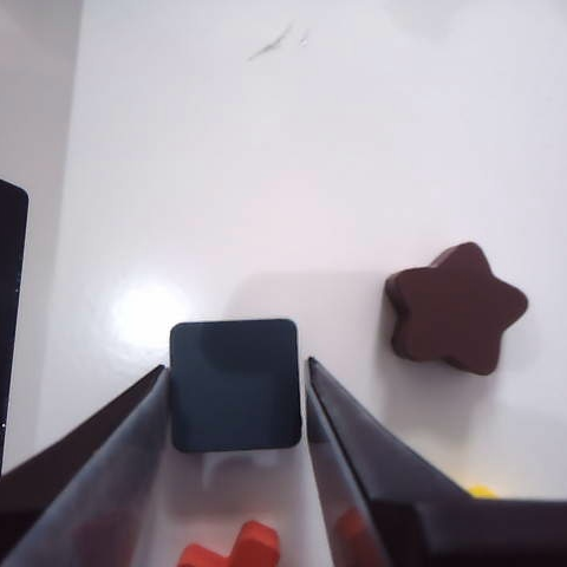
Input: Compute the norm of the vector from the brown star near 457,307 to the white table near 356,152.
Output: 4.9 centimetres
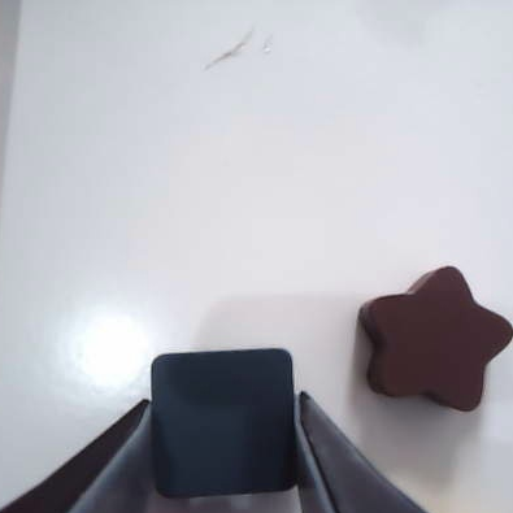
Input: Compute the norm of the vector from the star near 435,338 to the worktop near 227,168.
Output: 6.4 centimetres
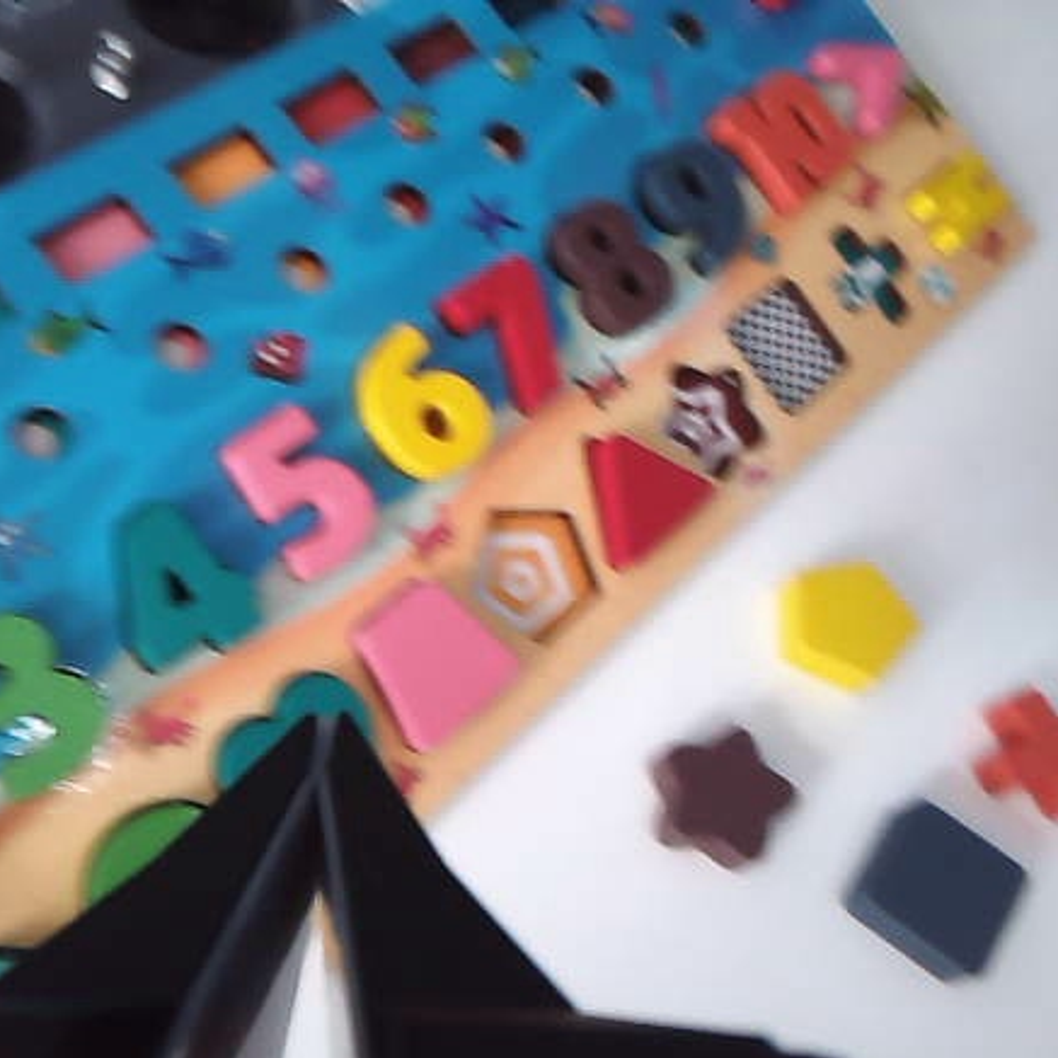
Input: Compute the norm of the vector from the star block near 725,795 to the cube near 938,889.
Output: 5.3 centimetres
